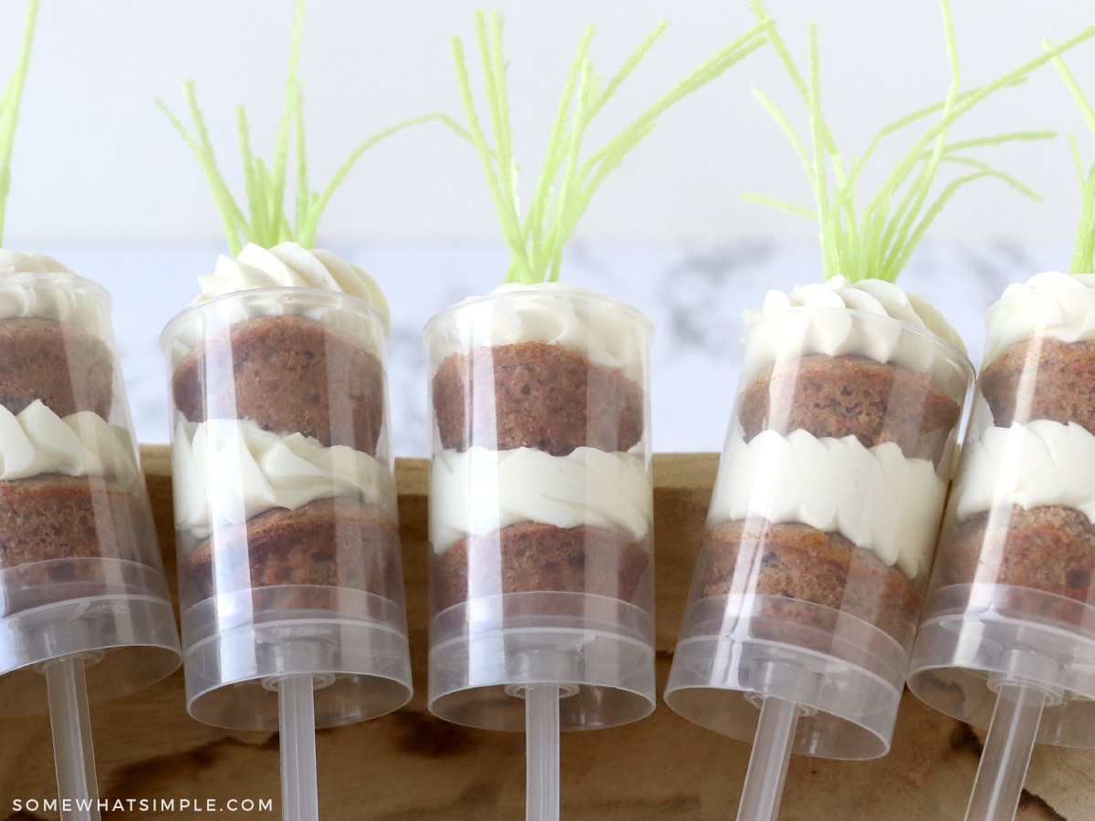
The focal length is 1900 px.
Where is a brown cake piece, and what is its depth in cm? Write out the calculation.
Position in the image: (850, 404)
Edge pixels: (744, 390), (958, 417)
Size in pixels = √((958 − 744)² + (417 − 390)²) = 216 px
Actual size ≈ 4.7 cm
Distance = focal length × actual size ÷ size in pixels = 1900 × 4.7 ÷ 216 = 41.3 cm
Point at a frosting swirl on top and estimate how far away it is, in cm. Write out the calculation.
Position in the image: (544, 324)
Edge pixels: (432, 319), (650, 330)
Size in pixels = √((650 − 432)² + (330 − 319)²) = 218 px
Actual size ≈ 4.8 cm
Distance = focal length × actual size ÷ size in pixels = 1900 × 4.8 ÷ 218 = 41.8 cm
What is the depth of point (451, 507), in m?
0.42
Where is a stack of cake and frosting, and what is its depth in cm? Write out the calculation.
Position in the image: (283, 433)
Edge pixels: (279, 246), (286, 604)
Size in pixels = √((286 − 279)² + (604 − 246)²) = 358 px
Actual size ≈ 7.8 cm
Distance = focal length × actual size ÷ size in pixels = 1900 × 7.8 ÷ 358 = 41.4 cm
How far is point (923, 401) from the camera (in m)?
0.41
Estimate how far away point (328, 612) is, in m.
0.40
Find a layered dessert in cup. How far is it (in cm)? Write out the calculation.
Position in the image: (823, 516)
Edge pixels: (794, 750), (876, 280)
Size in pixels = √((876 − 794)² + (750 − 280)²) = 477 px
Actual size ≈ 10.3 cm
Distance = focal length × actual size ÷ size in pixels = 1900 × 10.3 ÷ 477 = 41.0 cm
